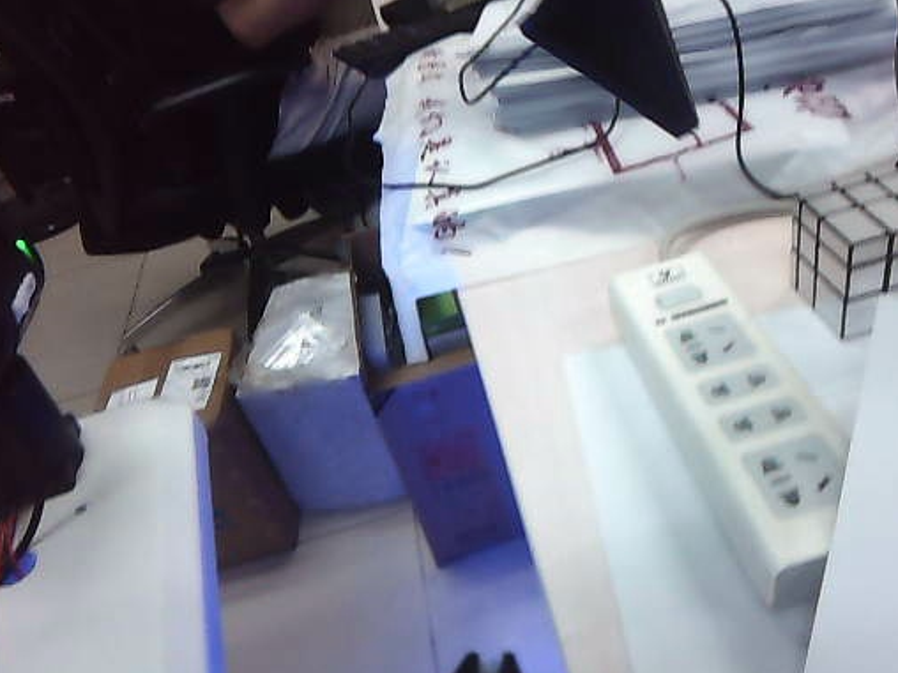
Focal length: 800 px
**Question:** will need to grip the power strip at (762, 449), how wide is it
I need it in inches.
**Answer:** Roughly 2.3 in

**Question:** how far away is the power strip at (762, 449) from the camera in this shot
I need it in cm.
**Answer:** Roughly 32.0 cm

